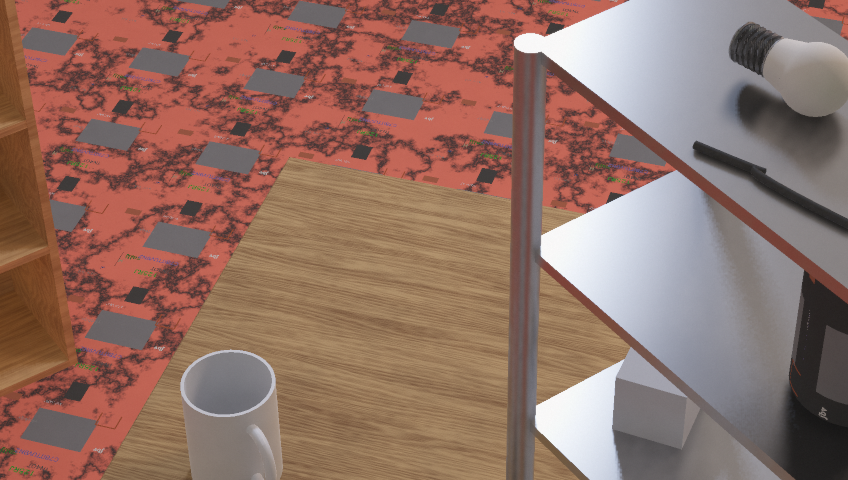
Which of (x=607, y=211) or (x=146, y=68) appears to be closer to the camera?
(x=607, y=211)

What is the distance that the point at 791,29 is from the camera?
4.003 ft

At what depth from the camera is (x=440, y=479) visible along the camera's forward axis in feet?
5.94

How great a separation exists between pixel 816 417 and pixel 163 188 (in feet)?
7.00

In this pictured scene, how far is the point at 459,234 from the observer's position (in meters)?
2.06

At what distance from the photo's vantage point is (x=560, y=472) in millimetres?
1815

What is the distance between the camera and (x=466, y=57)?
3476mm

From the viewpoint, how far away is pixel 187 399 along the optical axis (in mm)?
1738

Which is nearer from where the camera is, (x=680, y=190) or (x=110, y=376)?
(x=680, y=190)

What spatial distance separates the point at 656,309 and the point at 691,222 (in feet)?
0.29

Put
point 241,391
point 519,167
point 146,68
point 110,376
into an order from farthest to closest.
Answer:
point 146,68 > point 110,376 > point 241,391 > point 519,167

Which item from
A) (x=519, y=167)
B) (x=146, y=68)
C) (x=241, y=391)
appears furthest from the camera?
(x=146, y=68)

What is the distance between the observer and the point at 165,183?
323.2 centimetres

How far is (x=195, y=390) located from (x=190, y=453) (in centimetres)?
5.5

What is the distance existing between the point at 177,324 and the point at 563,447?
5.428 feet

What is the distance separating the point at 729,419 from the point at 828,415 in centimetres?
5.7

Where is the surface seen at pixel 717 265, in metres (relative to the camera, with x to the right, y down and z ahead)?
(0.187, 0.016, 1.298)

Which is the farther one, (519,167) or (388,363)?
(388,363)

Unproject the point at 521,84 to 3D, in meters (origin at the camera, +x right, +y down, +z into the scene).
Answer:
(0.058, -0.093, 1.223)

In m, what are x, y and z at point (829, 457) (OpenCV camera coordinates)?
(0.233, 0.125, 1.172)

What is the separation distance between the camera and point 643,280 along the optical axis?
4.225ft

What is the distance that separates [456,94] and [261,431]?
5.664 feet

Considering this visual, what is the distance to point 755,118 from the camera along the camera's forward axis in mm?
1155
